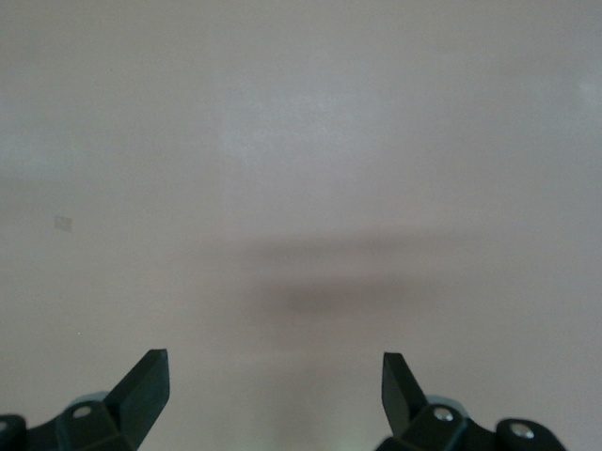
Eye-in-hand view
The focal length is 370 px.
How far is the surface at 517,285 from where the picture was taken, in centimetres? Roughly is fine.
About 59 cm
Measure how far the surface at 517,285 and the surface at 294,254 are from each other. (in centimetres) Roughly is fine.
About 37 cm
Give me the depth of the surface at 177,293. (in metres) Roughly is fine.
About 0.61 m
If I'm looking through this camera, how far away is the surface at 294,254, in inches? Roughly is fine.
About 23 in
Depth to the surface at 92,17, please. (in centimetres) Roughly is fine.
About 55 cm
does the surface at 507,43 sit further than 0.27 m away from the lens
Yes
